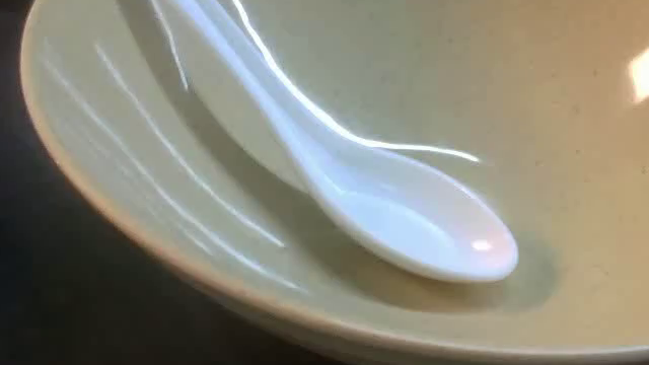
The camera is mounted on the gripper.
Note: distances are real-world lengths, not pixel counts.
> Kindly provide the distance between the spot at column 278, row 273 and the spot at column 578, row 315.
0.080 m
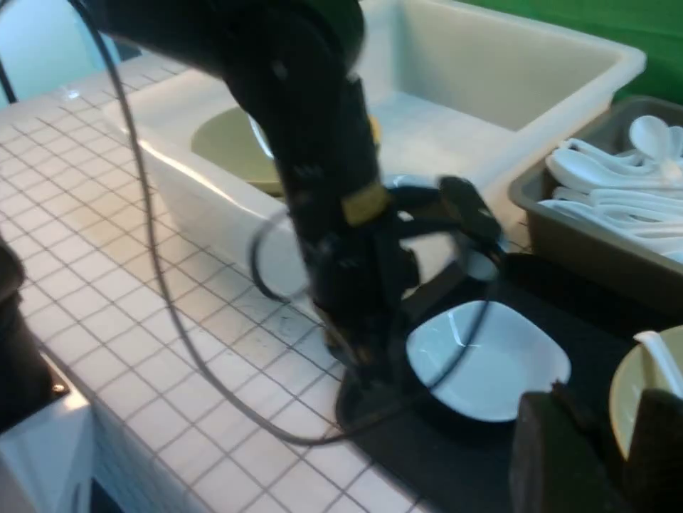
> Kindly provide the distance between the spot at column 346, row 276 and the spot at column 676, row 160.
0.484 m
